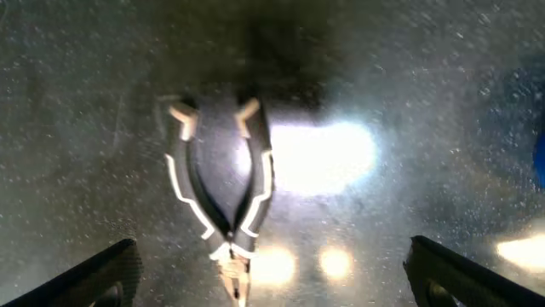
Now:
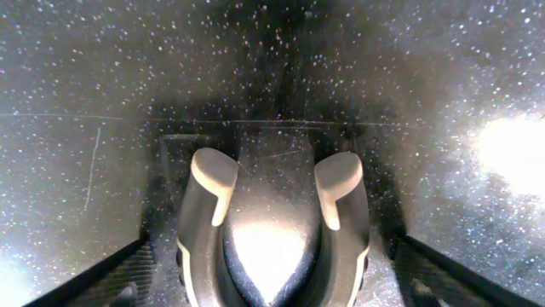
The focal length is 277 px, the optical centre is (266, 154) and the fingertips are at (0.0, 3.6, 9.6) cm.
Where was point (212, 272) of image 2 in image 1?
[185, 169]
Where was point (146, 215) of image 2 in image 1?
[149, 148]
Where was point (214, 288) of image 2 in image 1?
[187, 178]
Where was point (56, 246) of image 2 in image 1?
[99, 172]
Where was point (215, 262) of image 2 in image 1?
[187, 163]
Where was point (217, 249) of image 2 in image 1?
[188, 155]
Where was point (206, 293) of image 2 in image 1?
[183, 183]
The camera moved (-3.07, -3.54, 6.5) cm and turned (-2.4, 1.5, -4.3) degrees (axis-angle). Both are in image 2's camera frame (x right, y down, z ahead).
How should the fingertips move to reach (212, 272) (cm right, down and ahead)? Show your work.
Match in image 1: (185, 169)
Lens distortion: small
Corrected for the turn = (185, 169) rotated by (2.4, -1.5, 4.3) degrees = (177, 151)
Shift in y = 151 − 272 = -121 px
Pixels from centre = 151 − 154 = -3 px
Depth = (focal length × move down − pixels from centre × move ahead) / shift = (277 × (-3.54) − (-3) × 6.5) / (-121) = (-980.58 − (-19.5)) / (-121) = -961.08 / (-121) = 7.9 cm
Right of the camera = (x − centre x) × depth / focal length = (212 − 266) × 7.9 / 277 = -1.5 cm
Down from the camera = (y − centre y) × depth / focal length = (272 − 154) × 7.9 / 277 = 3.4 cm
From the fingertips = (right, down, depth) − fingertips = (-1.5, 3.4, 7.9) − (0.0, 3.6, 9.6) = (-1.5, -0.2, -1.7) cm
Between the fingers? yes
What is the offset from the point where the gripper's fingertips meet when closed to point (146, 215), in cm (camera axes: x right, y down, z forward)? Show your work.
Match in image 1: (149, 148)
Lens distortion: small
Corrected for the turn = (149, 148) rotated by (2.4, -1.5, 4.3) degrees = (141, 127)
Shift in y = 127 − 215 = -88 px
Pixels from centre = 127 − 154 = -27 px
Depth = (focal length × move down − pixels from centre × move ahead) / shift = (277 × (-3.54) − (-27) × 6.5) / (-88) = (-980.58 − (-175.5)) / (-88) = -805.08 / (-88) = 9.1 cm
Right of the camera = (x − centre x) × depth / focal length = (146 − 266) × 9.1 / 277 = -3.9 cm
Down from the camera = (y − centre y) × depth / focal length = (215 − 154) × 9.1 / 277 = 2.0 cm
From the fingertips = (right, down, depth) − fingertips = (-3.9, 2.0, 9.1) − (0.0, 3.6, 9.6) = (-3.9, -1.6, -0.5) cm
Between the fingers? maybe
